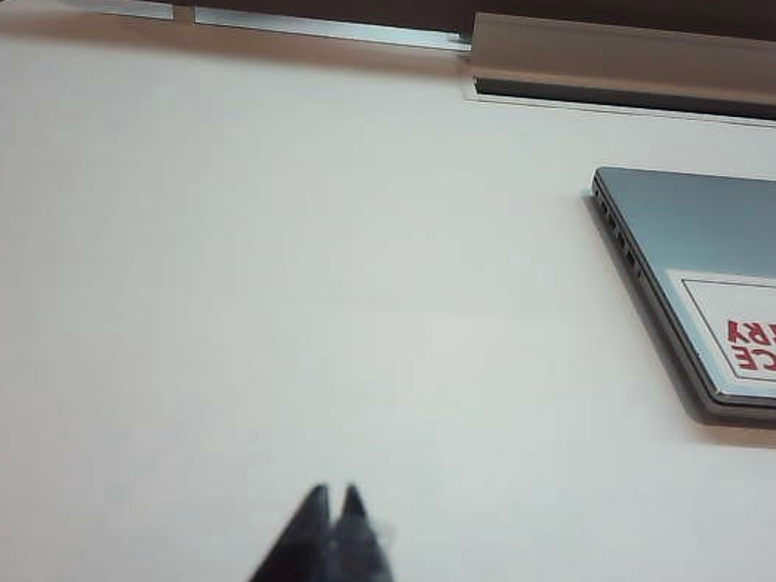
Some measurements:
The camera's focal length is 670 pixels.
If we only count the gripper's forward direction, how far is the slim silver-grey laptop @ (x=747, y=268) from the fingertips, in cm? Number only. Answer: 27.2
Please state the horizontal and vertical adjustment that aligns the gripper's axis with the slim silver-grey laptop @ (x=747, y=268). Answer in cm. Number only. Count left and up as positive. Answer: (-20.6, -12.4)
